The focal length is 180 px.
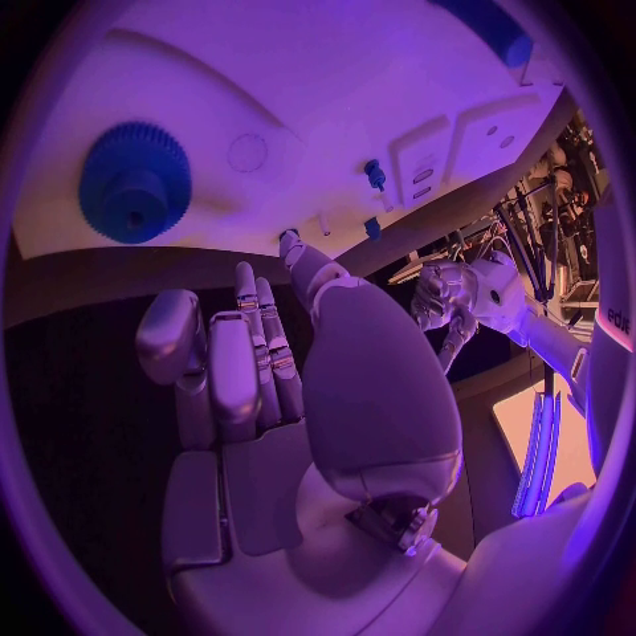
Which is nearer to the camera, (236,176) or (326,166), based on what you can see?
(236,176)

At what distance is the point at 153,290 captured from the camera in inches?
6.15

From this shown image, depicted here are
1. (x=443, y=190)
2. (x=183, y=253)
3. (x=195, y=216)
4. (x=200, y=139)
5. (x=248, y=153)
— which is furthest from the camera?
(x=443, y=190)

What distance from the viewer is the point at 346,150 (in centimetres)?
10.4

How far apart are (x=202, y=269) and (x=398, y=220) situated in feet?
0.97

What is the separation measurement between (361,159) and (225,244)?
0.429ft

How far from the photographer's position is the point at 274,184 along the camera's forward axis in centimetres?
11.2

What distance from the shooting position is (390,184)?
0.16m

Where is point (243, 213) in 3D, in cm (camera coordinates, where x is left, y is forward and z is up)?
(5.5, 12.5, 6.5)

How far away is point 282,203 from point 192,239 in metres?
0.08

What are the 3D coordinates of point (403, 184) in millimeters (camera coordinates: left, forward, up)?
(-93, 152, 110)

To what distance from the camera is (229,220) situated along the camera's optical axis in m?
0.12

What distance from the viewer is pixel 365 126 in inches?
3.43

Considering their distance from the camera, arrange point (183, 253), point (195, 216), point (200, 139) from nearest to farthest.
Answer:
1. point (200, 139)
2. point (195, 216)
3. point (183, 253)

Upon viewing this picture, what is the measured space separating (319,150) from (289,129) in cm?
2.8

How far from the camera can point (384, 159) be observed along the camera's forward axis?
0.399 feet

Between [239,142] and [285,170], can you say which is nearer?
[239,142]

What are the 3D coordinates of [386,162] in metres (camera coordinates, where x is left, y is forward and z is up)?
(-0.063, 0.125, 0.107)

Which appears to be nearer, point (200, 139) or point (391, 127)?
point (200, 139)

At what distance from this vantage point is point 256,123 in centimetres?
6.6

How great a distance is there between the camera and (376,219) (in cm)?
23.1

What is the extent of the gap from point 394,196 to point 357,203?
0.174 feet
